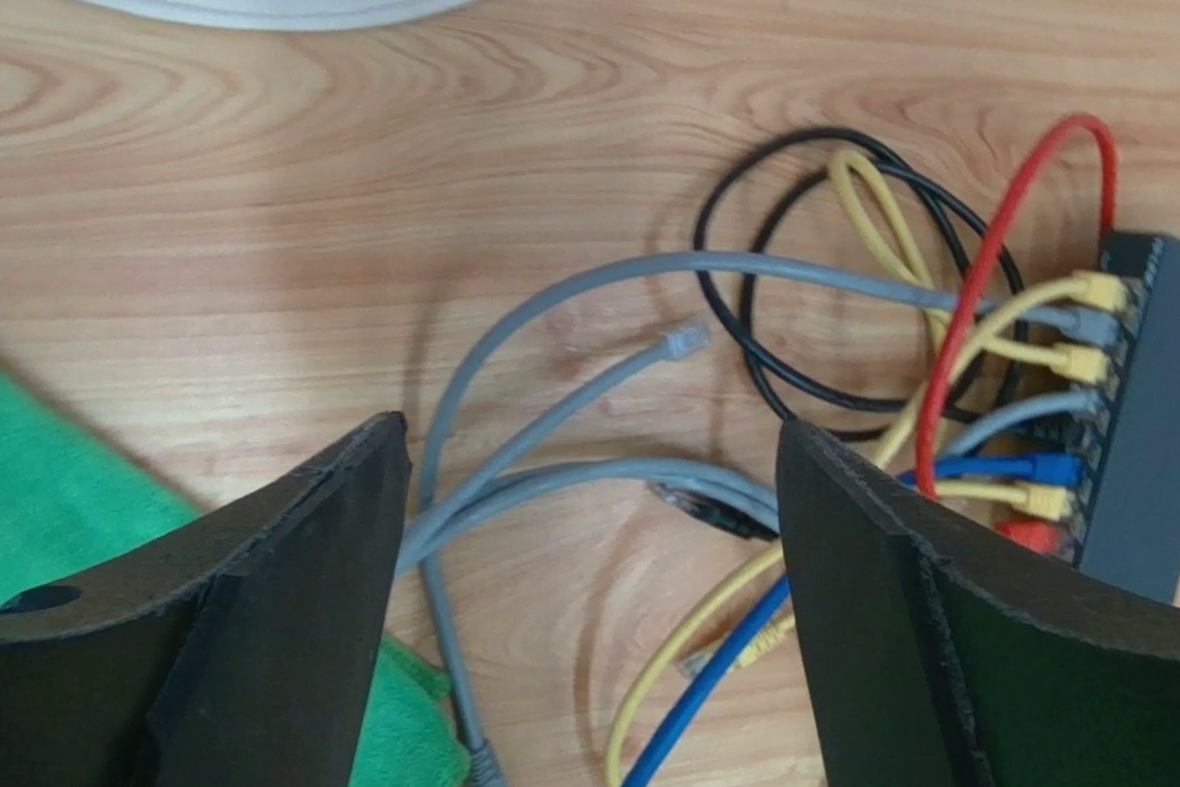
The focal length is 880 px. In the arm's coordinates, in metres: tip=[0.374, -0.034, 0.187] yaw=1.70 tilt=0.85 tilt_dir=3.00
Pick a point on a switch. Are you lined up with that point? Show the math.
Switch: at (1168, 421)
Where the gripper would land if lowered vertically: (455, 352)
Offset right in the picture ≈ 0.308 m
Offset up in the picture ≈ -0.034 m
Picture right, in the arm's axes = (cos(yaw), sin(yaw)) = (cos(1.70), sin(1.70)) = (-0.129, 0.992)
Picture up, in the arm's axes = (-sin(yaw), cos(yaw)) = (-0.992, -0.129)
Move = offset right · picture right + offset up · picture up = 0.308 · (-0.129, 0.992) + (-0.034) · (-0.992, -0.129) = (-0.006, 0.310) m
Target = tip + move = (0.374, -0.034) + (-0.006, 0.310) = (0.368, 0.276) m
Distance to move = √((-0.006)² + 0.310²) = 0.310 m
Lined up (within 0.02 m)? 0.310 ≥ 0.02, so no
